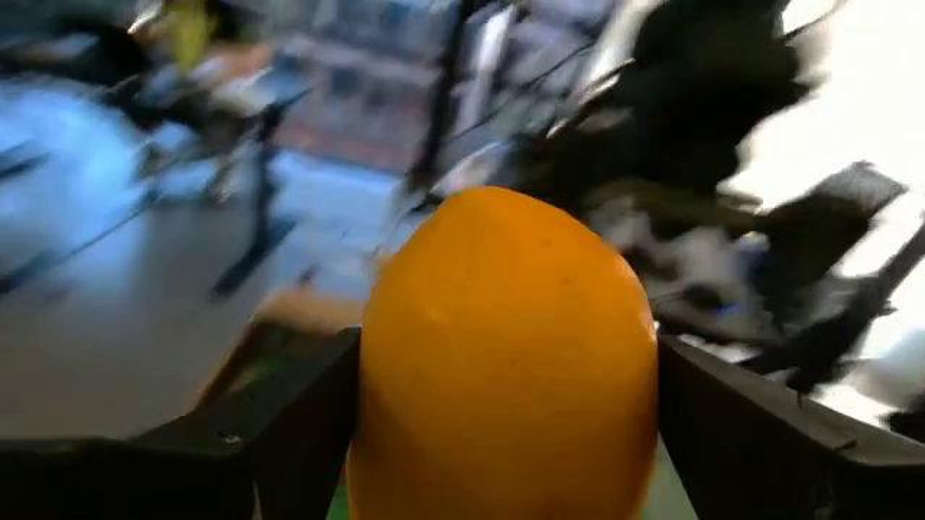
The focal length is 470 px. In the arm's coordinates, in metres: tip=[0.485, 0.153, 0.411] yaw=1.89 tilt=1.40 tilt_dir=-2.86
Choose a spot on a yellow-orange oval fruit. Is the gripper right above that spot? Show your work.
Yellow-orange oval fruit: at (509, 370)
Where the gripper would land: (510, 346)
Gap right in the image ≈ -0.006 m
Gap up in the image ≈ -0.023 m
Image right, in the arm's axes = (cos(yaw), sin(yaw)) = (cos(1.89), sin(1.89)) = (-0.314, 0.949)
Image up, in the arm's axes = (-sin(yaw), cos(yaw)) = (-0.949, -0.314)
Move = gap right · image right + gap up · image up = -0.006 · (-0.314, 0.949) + (-0.023) · (-0.949, -0.314) = (0.024, 0.002) m
Goal = tip + move = (0.485, 0.153) + (0.024, 0.002) = (0.509, 0.155) m
Distance to move = √(0.024² + 0.002²) = 0.024 m
Lined up (within 0.02 m)? 0.024 ≥ 0.02, so no
